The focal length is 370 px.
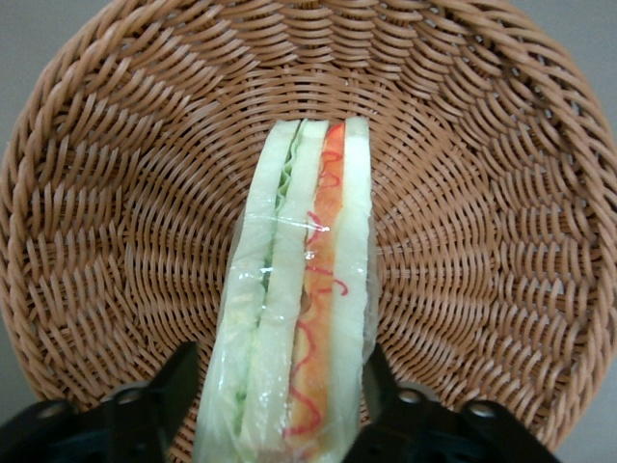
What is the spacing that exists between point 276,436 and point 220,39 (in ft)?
0.540

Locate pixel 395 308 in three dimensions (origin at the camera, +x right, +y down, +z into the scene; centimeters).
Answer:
(4.9, 4.2, 21.8)

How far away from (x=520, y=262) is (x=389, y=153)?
0.299 ft

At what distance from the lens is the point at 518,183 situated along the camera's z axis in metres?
0.188

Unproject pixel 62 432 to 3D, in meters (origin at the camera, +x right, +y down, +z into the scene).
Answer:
(-0.066, 0.052, 0.099)

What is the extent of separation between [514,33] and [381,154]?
78mm

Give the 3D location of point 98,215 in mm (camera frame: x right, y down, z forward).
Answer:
(-115, -11, 202)

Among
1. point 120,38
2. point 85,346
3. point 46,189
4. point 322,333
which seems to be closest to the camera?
point 322,333

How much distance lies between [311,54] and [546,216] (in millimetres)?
141

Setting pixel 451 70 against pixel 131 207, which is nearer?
pixel 451 70

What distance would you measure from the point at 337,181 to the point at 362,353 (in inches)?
2.72

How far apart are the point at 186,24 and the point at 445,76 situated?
120mm

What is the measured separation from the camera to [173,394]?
0.411ft

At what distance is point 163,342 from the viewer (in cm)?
22.5

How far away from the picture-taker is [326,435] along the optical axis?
0.109 meters

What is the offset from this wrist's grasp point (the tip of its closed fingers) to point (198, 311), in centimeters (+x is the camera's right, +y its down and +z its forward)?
(-5.5, -0.8, 6.0)

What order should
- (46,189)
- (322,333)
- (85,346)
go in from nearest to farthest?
(322,333) < (46,189) < (85,346)

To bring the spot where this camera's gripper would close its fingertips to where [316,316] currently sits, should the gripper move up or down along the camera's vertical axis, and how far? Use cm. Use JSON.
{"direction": "up", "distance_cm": 2.5}

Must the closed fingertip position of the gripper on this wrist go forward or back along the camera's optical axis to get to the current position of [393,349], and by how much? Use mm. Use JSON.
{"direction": "forward", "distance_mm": 57}

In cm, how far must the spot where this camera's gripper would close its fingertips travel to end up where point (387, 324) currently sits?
8.0

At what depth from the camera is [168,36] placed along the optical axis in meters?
0.162

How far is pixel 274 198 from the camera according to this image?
15.3 centimetres

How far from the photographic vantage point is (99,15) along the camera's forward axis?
15.2 cm

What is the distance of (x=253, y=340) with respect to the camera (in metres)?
0.121

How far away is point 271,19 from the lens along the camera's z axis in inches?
6.57

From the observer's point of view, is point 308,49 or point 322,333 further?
point 308,49

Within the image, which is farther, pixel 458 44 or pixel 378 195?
pixel 378 195
